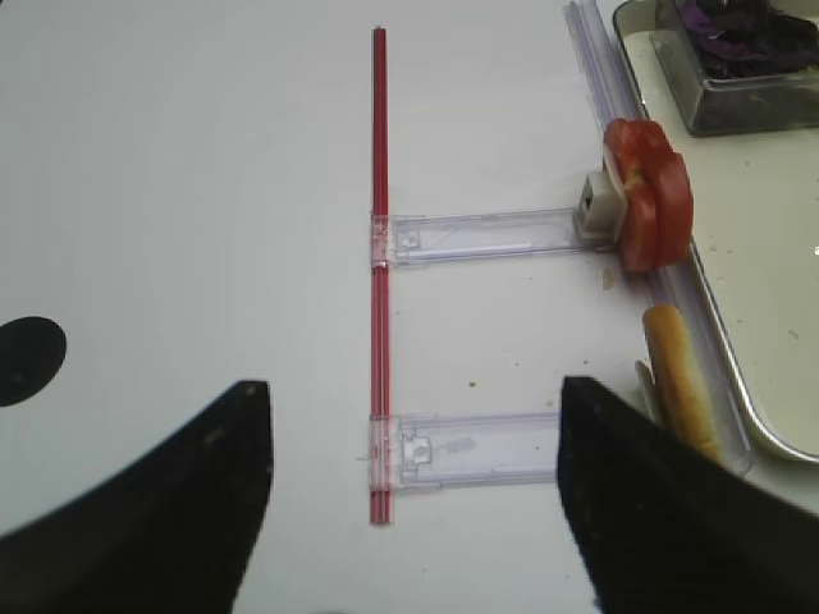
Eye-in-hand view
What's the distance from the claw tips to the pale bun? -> 17.3 cm
